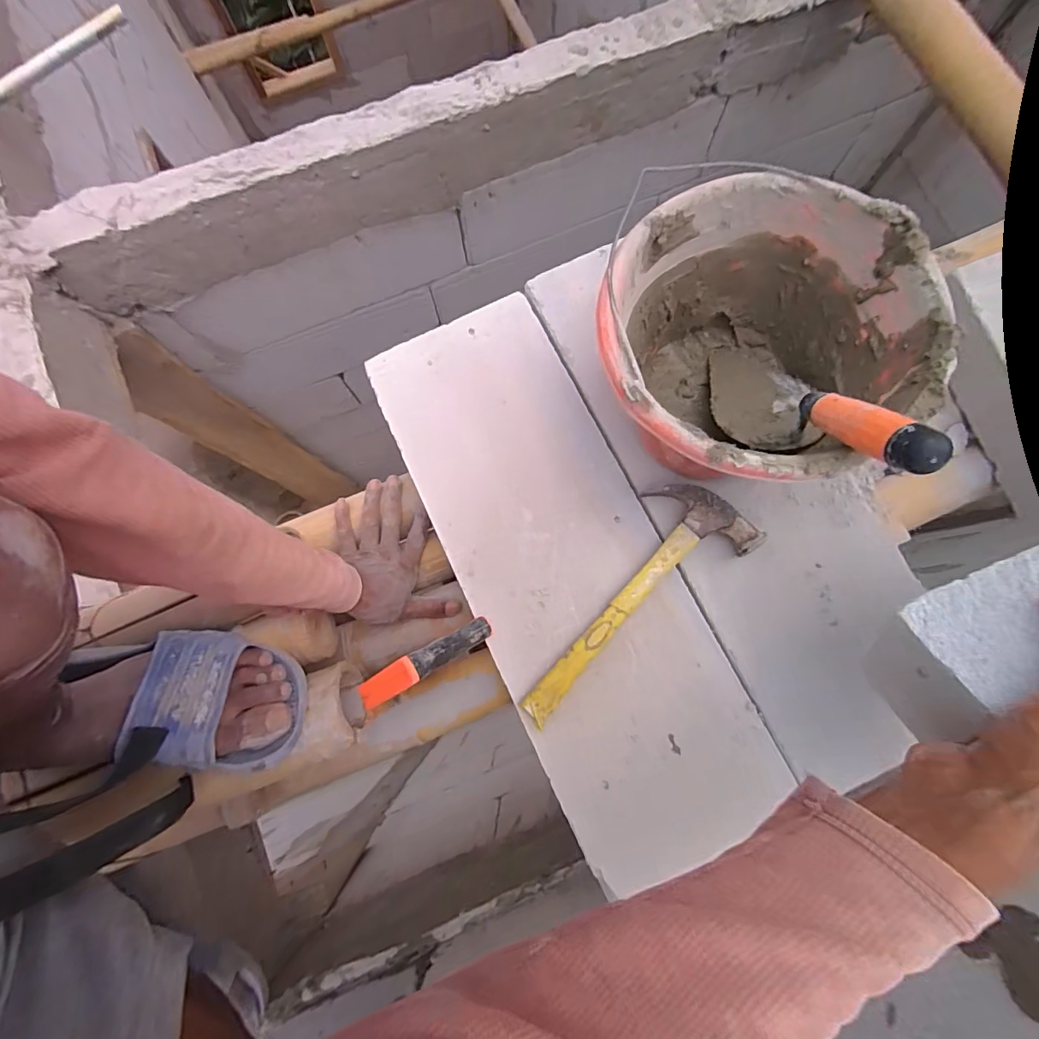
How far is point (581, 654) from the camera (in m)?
0.440
